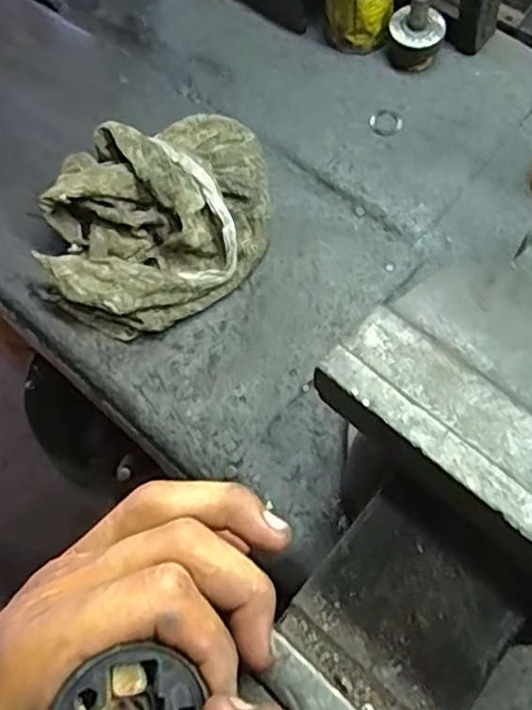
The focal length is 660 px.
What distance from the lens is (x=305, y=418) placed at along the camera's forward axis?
56.1 cm

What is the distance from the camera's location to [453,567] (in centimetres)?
36.6

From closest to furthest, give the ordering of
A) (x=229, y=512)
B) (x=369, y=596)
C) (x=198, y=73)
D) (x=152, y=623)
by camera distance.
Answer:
1. (x=152, y=623)
2. (x=229, y=512)
3. (x=369, y=596)
4. (x=198, y=73)

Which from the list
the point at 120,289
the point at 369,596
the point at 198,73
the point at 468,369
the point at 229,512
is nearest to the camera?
the point at 229,512

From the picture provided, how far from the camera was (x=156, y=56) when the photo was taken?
0.731 metres

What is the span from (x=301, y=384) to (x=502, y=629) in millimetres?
266

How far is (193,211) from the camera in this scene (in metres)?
0.574

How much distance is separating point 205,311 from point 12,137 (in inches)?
12.41

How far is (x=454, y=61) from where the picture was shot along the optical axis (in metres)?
0.693

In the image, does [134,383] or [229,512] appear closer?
[229,512]

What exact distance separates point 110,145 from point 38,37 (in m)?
0.270

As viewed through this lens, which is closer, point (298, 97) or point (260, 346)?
point (260, 346)

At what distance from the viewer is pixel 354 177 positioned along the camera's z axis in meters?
0.645

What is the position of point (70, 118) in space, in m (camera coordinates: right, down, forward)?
(-0.214, -0.260, 0.714)

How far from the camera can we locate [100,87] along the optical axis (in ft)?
2.331

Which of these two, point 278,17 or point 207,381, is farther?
point 278,17

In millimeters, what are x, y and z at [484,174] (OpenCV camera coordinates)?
(224, -185, 647)

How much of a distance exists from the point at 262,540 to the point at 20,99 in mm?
650

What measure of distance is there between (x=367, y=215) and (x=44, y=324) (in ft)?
1.058

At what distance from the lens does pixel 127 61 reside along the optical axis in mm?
736

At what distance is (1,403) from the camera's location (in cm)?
151.7

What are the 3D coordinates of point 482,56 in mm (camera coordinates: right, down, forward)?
(241, -333, 691)

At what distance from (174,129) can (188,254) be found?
15.2 centimetres
